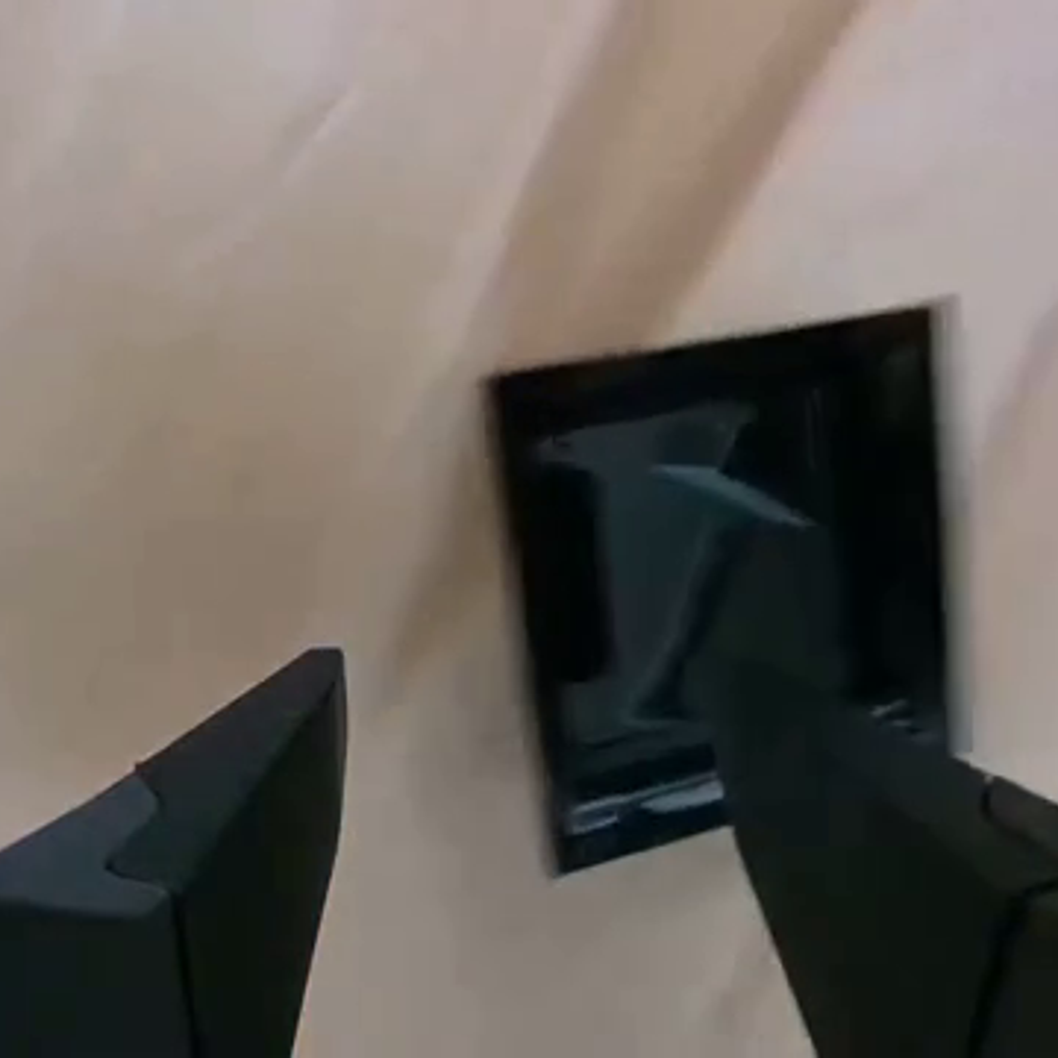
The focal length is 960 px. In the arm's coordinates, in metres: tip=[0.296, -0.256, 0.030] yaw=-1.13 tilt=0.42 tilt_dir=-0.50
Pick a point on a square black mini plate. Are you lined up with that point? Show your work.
Square black mini plate: pixel (718, 468)
Spot straight below the gripper: (461, 650)
Offset right in the picture ≈ 0.032 m
Offset up in the picture ≈ 0.026 m
Picture right, in the arm's axes = (cos(yaw), sin(yaw)) = (cos(-1.13), sin(-1.13)) = (0.427, -0.904)
Picture up, in the arm's axes = (-sin(yaw), cos(yaw)) = (0.904, 0.427)
Move = offset right * picture right + offset up * picture up = 0.032 * (0.427, -0.904) + 0.026 * (0.904, 0.427) = (0.037, -0.018) m
New position = tip + move = (0.296, -0.256) + (0.037, -0.018) = (0.333, -0.274) m
Length of the move = sqrt(0.037^2 + (-0.018)^2) = 0.041 m
Lined up (within 0.02 m)? 0.041 >= 0.02, so no
